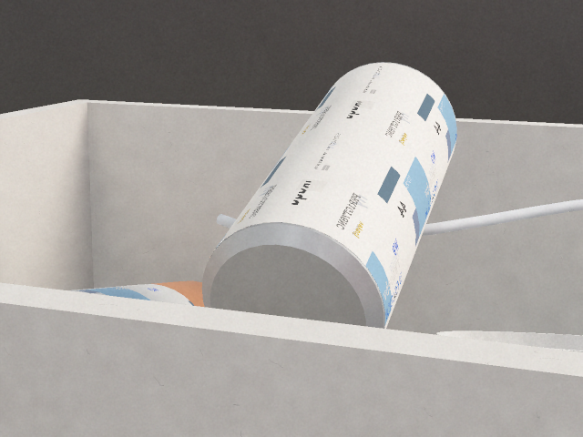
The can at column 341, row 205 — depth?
The can at column 341, row 205 is at a depth of 0.276 metres.
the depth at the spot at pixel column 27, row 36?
The spot at pixel column 27, row 36 is at a depth of 0.905 metres.
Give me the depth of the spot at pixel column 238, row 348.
The spot at pixel column 238, row 348 sits 0.163 metres from the camera.
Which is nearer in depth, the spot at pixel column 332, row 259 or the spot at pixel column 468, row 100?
Between the spot at pixel column 468, row 100 and the spot at pixel column 332, row 259, the nearer to the camera turns out to be the spot at pixel column 332, row 259.
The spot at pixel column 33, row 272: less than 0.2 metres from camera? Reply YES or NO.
NO
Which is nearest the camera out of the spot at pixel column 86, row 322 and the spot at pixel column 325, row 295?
Of the spot at pixel column 86, row 322 and the spot at pixel column 325, row 295, the camera is closer to the spot at pixel column 86, row 322.
